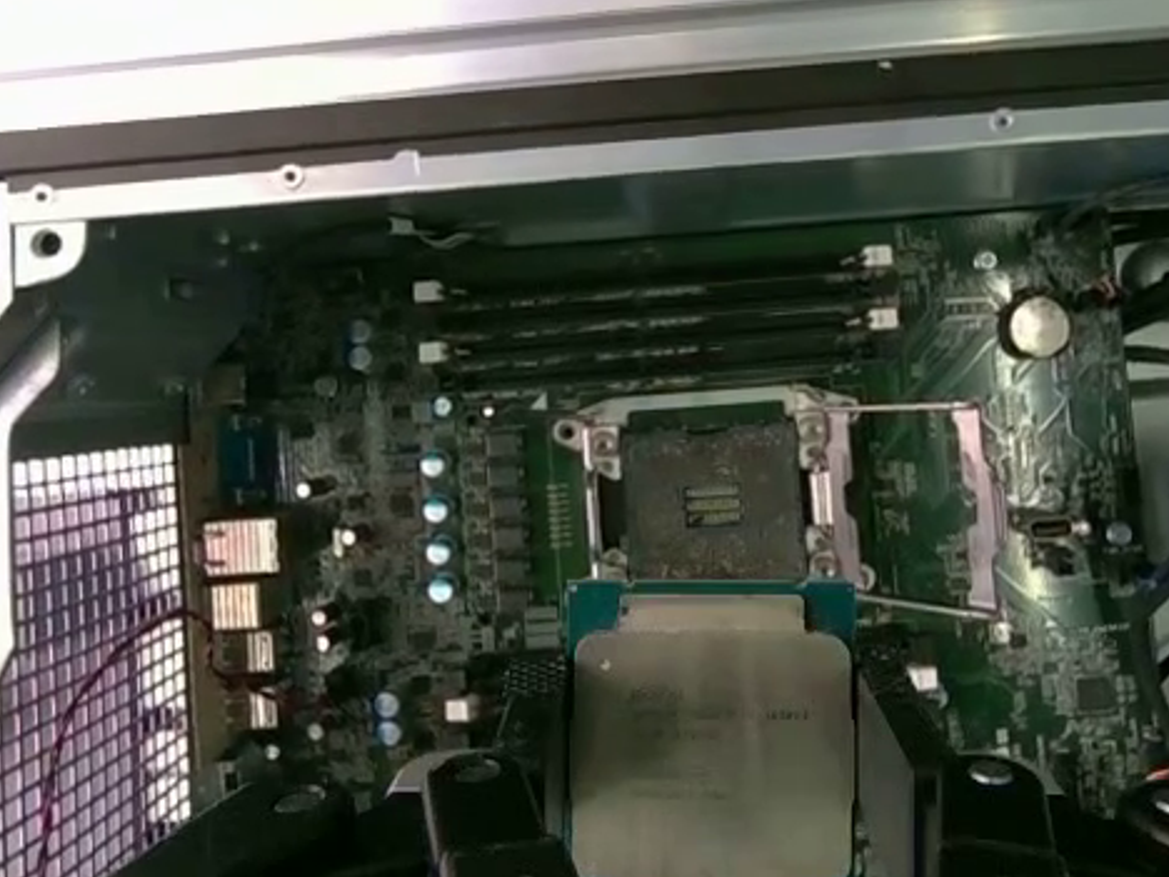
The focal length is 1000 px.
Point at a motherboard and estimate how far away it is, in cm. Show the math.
Pixel: (465, 426)
Endpoints: (200, 542), (1136, 507)
Size in pixels = sqrt((1136 - 200)**2 + (542 - 507)**2) = 937 px
True size ~ 30.3 cm
Distance = focal length * true size / size in pixels = 1000 * 30.3 / 937 = 32.3 cm
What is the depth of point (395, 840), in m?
0.101
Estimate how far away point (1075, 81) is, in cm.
18.8
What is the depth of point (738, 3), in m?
0.366
